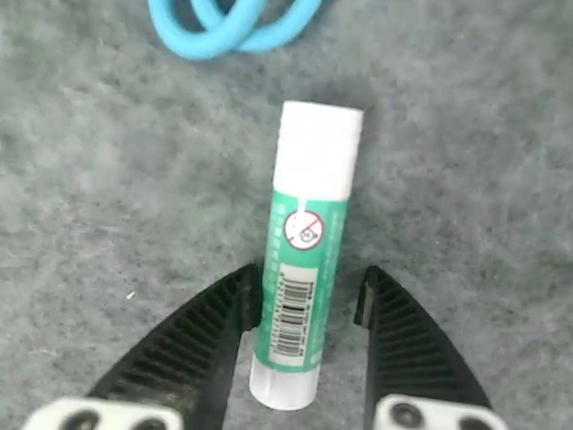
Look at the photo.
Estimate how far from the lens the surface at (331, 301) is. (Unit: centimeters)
Looks like 12.4 centimeters.
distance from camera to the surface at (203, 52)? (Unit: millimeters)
99 millimeters or so.
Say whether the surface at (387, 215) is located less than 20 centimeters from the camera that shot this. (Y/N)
Y
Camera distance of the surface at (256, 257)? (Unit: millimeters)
Depth: 120 millimeters.
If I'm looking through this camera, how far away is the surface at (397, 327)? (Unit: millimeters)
Its depth is about 100 millimeters.
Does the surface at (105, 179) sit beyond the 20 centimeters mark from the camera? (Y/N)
N
